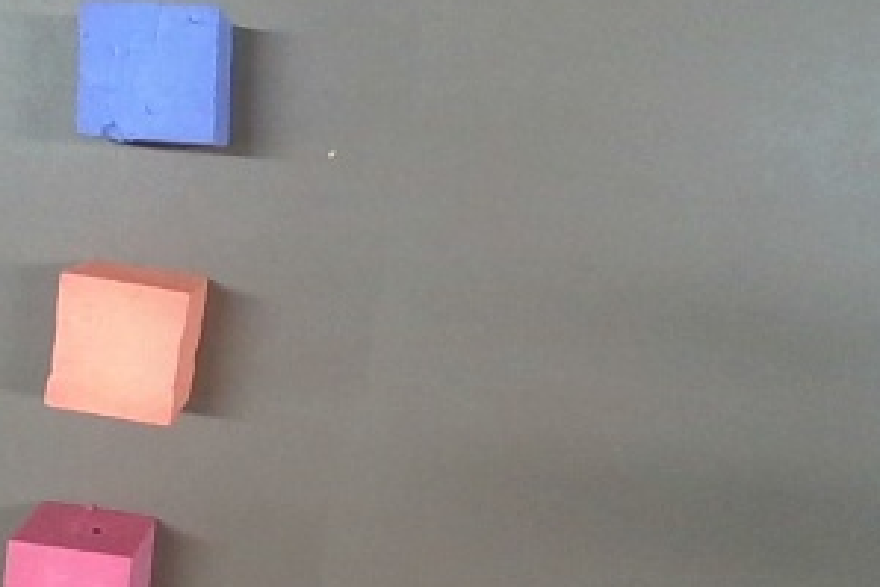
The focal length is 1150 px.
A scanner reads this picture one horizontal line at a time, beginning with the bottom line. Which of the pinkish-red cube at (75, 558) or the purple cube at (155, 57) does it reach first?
the pinkish-red cube
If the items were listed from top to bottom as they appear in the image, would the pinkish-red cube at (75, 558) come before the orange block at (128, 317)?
no
